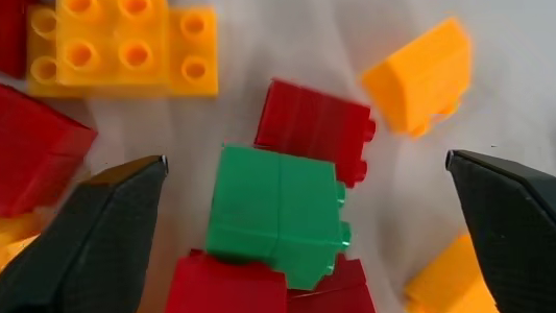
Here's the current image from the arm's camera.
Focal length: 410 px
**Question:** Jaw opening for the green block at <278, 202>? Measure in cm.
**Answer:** 3.7 cm

